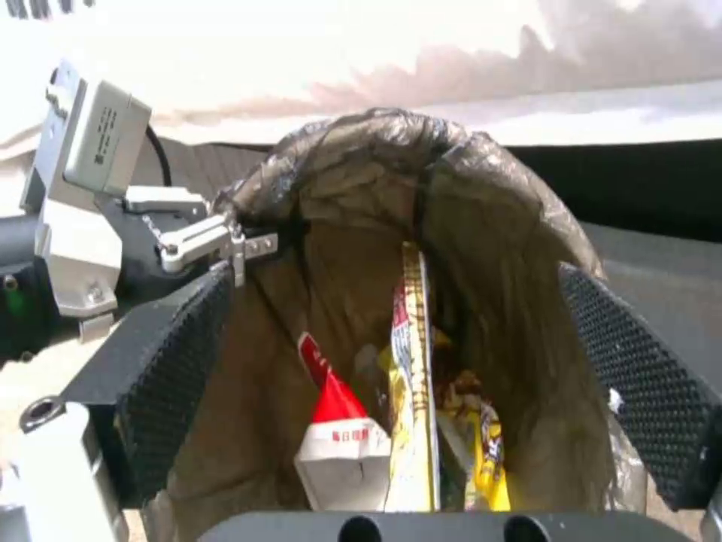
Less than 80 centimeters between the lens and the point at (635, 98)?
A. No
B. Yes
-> B
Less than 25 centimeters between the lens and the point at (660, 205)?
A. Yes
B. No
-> B
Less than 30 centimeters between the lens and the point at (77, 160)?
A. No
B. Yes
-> B
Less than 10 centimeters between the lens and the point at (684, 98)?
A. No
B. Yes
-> A
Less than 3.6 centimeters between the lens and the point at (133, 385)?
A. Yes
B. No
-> B
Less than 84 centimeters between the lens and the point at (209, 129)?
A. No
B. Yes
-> B
